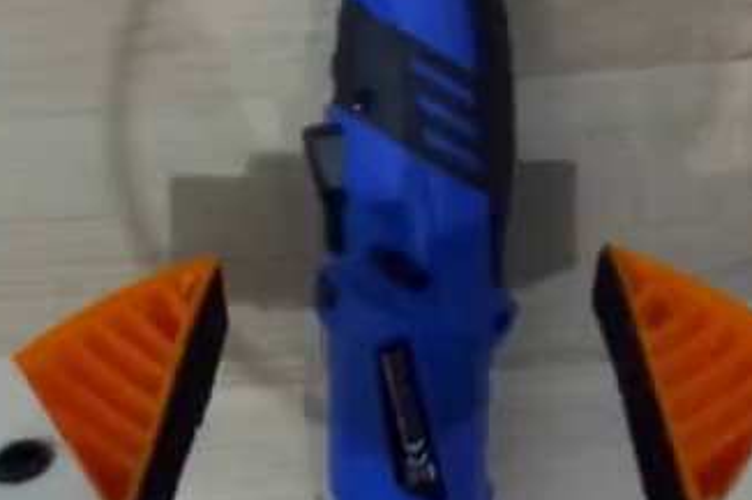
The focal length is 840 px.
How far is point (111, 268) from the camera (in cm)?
25.9
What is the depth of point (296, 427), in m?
0.277
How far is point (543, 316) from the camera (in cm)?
26.4
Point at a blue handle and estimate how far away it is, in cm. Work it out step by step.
Pixel: (411, 148)
Endpoints: (328, 253), (501, 253)
Apparent span = 501 - 328 = 173 px
True span: about 4.6 cm
Distance = focal length * true span / apparent span = 840 * 4.6 / 173 = 22.3 cm
